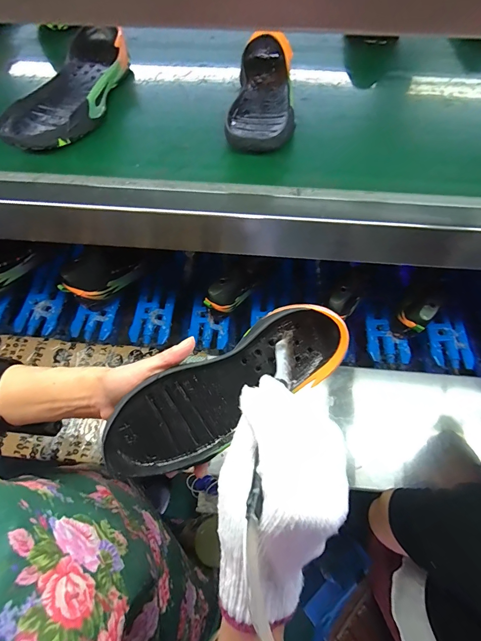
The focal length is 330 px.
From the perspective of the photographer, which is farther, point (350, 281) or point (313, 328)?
point (350, 281)

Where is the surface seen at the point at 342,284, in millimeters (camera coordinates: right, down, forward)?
(217, -78, 719)

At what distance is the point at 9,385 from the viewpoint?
0.340 meters

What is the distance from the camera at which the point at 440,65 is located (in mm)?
572

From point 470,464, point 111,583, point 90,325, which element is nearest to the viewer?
point 111,583

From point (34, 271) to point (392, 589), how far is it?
99.0 cm

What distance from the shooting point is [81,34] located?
1.704 ft

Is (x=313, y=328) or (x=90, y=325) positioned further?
(x=90, y=325)

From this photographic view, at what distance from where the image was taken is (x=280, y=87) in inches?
19.03

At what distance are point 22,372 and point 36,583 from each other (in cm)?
21.4

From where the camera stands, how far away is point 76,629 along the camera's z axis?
0.654ft

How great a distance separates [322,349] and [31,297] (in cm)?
77.3

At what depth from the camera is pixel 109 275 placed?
2.447 feet

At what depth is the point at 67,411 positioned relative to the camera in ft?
1.131

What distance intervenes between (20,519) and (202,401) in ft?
0.516

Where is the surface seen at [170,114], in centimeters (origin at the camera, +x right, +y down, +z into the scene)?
(-10.5, -31.2, 50.2)

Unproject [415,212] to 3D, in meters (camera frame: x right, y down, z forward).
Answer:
(0.215, -0.133, 0.413)

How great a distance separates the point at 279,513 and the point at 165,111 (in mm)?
552

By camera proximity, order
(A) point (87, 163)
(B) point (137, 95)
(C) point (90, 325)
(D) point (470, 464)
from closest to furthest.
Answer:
(A) point (87, 163), (B) point (137, 95), (D) point (470, 464), (C) point (90, 325)

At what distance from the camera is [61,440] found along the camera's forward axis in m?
0.643

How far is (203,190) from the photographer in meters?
0.425

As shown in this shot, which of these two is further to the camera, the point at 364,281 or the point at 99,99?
the point at 364,281

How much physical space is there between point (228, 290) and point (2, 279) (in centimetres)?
53.9
